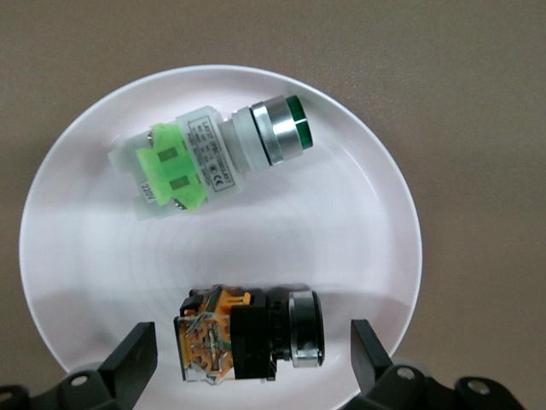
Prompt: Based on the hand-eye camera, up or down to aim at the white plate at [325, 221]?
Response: up

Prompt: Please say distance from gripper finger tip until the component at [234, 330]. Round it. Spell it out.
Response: two centimetres

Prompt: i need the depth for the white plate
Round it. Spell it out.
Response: seventeen centimetres

